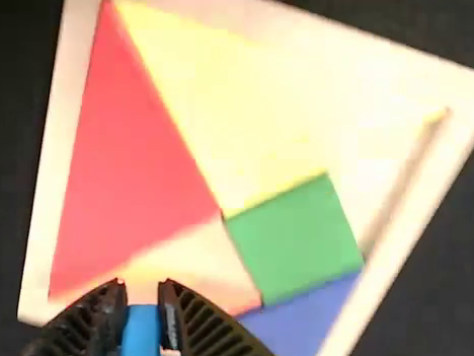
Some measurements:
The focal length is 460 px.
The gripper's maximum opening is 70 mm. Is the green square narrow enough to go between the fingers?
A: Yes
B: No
A
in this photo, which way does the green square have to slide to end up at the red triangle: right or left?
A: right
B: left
B
